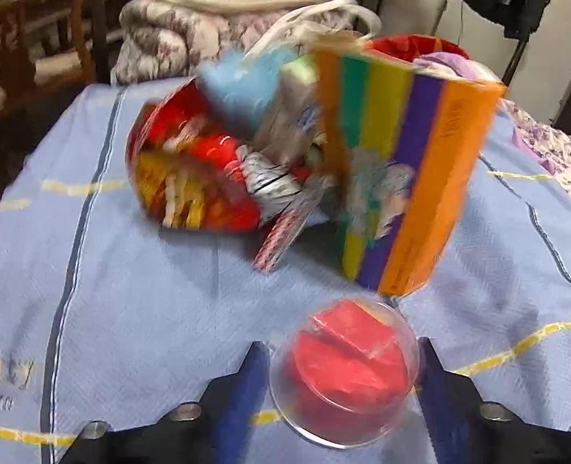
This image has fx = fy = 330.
[request] how much further back is the blue cloth at [124, 307] compared to the rainbow-striped orange gift bag at [394, 172]
Roughly is fine. Reply in plain English.
[reply] 0.03 meters behind.
[request] I want to know how far the spot at pixel [183, 39] is from the camera. Roughly is fine. Reply in plain English.
[reply] About 0.74 meters from the camera.
[request] the spot at pixel [367, 1] vs the red snack packet at [189, 172], which is further away
Reply in plain English.
[reply] Looks like the spot at pixel [367, 1].
[request] What distance separates the spot at pixel [383, 414] from the camera? Roughly is fine. Reply in plain English.
[reply] It's about 0.10 meters away.
[request] Now find how far the rainbow-striped orange gift bag at [394, 172] is from the red snack packet at [189, 172]. Roughly is fine. Reply in plain English.
[reply] About 0.09 meters.
[request] Which one is closer up, the spot at pixel [114, 327] or the spot at pixel [319, 49]? Reply in plain English.
[reply] I'd say the spot at pixel [319, 49].
[request] What is the distance between the blue cloth at [124, 307] and the spot at pixel [319, 49], measured point to point? Roughly is fine. Reply in plain English.
[reply] Roughly 0.14 meters in a straight line.
